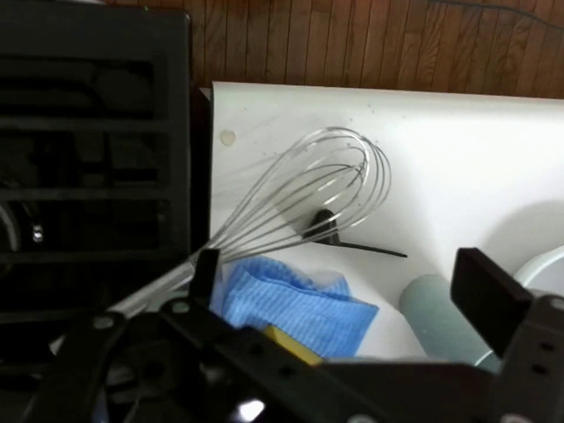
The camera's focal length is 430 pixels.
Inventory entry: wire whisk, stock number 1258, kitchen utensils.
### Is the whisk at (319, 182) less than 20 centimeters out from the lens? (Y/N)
N

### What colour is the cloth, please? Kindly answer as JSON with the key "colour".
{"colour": "blue"}

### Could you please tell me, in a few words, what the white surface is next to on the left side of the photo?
A black stove-like grate

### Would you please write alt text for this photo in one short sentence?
A metal whisk and a blue cloth lie on a white surface, seen past a black gripper.

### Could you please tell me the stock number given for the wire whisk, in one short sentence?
The stock number for the wire whisk is 1258.

